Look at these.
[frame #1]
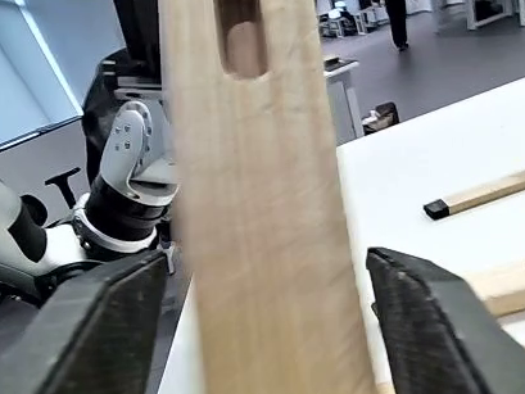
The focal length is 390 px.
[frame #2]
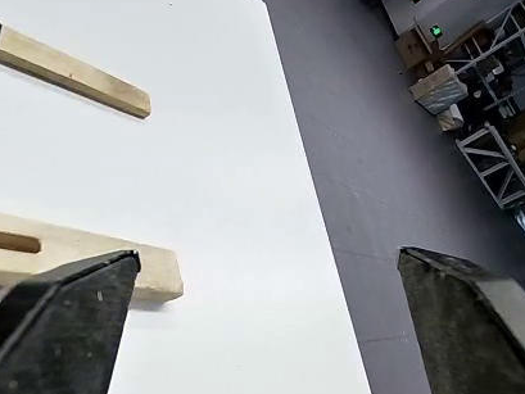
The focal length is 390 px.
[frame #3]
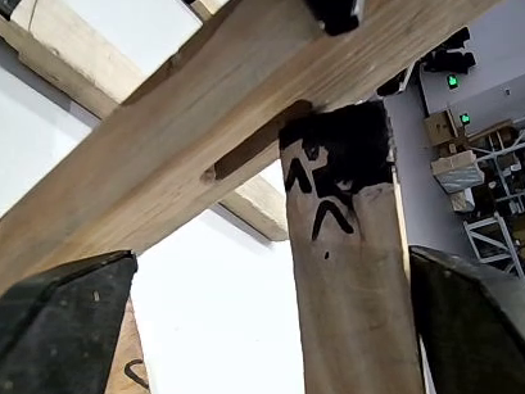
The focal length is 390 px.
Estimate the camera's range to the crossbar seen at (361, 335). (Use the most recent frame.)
Its depth is about 81 mm.
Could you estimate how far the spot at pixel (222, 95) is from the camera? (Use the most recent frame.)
84 mm, roughly.
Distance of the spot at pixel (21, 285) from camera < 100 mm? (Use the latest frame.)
yes
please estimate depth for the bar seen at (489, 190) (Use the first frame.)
423 mm, roughly.
